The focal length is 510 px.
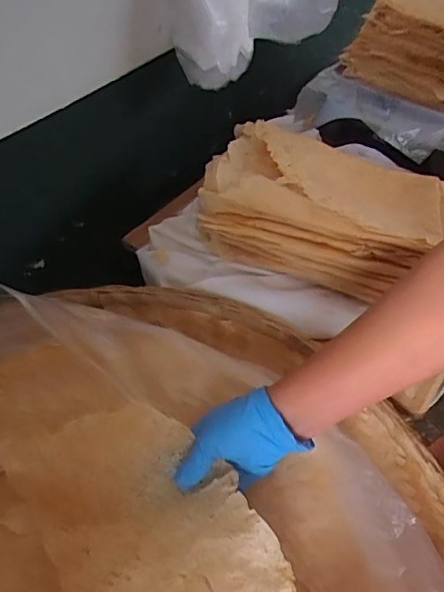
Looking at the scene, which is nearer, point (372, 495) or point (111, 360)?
point (372, 495)

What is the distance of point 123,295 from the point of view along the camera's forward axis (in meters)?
0.62

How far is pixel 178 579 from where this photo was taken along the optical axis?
1.442 ft

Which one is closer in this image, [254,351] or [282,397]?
[282,397]

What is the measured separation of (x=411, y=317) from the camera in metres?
0.41

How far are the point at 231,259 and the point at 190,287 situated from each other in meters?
0.06

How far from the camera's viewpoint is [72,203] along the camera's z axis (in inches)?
28.15

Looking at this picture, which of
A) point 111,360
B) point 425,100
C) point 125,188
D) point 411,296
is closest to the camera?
point 411,296

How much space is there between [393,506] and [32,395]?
1.247ft

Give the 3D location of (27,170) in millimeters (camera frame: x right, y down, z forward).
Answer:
(-240, -156, 629)

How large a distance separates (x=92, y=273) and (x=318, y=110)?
18.34 inches

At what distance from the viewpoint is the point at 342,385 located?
43.2cm

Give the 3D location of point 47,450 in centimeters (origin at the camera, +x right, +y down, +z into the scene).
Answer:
(-16.5, 14.5, 50.4)

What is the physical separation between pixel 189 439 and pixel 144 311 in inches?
7.43

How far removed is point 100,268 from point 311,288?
1.210 feet

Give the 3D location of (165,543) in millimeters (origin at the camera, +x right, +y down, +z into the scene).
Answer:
(-47, 208, 448)

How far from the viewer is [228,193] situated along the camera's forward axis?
59.0cm

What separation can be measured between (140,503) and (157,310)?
226 millimetres

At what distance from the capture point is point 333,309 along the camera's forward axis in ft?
1.96

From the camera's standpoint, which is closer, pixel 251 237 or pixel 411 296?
pixel 411 296

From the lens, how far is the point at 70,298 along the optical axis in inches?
23.83

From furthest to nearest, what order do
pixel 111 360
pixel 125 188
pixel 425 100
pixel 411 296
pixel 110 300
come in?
pixel 125 188 > pixel 425 100 > pixel 110 300 > pixel 111 360 > pixel 411 296

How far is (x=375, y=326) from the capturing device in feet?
1.39
